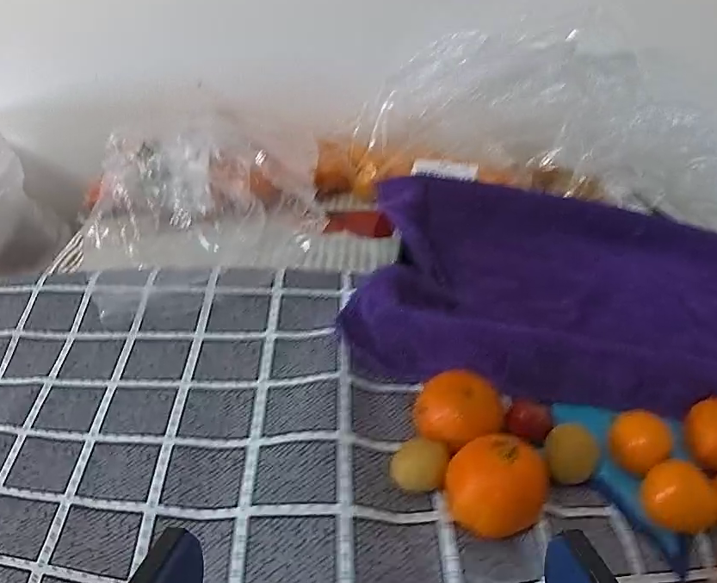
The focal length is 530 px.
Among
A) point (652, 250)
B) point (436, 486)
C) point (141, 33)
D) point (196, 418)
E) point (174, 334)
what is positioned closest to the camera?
point (436, 486)

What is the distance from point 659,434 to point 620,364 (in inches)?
1.73

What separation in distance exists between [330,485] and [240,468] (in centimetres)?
4.3

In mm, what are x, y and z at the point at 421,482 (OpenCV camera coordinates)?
(26, 78, 206)

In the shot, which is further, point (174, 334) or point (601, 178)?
point (601, 178)

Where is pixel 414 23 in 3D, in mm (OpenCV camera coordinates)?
(52, -269, 479)

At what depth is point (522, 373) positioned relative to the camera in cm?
25.5

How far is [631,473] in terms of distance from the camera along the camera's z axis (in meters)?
0.214

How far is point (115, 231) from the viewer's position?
0.344 meters

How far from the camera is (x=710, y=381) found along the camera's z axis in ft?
0.774

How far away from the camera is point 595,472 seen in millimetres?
221

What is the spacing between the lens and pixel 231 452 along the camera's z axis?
9.02 inches

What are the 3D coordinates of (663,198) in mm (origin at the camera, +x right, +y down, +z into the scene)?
(276, -98, 428)

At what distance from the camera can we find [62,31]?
0.471m

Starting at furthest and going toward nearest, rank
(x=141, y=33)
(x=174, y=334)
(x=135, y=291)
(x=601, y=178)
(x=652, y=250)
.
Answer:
(x=141, y=33)
(x=601, y=178)
(x=652, y=250)
(x=135, y=291)
(x=174, y=334)

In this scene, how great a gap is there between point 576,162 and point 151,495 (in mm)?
445

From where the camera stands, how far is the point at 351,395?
0.255 metres

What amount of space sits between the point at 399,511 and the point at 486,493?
0.041 m

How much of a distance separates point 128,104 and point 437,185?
349mm

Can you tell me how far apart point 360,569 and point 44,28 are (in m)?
0.612

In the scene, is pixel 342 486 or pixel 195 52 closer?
pixel 342 486

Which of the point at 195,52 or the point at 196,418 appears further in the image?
the point at 195,52

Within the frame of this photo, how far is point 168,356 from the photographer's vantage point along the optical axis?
282 millimetres
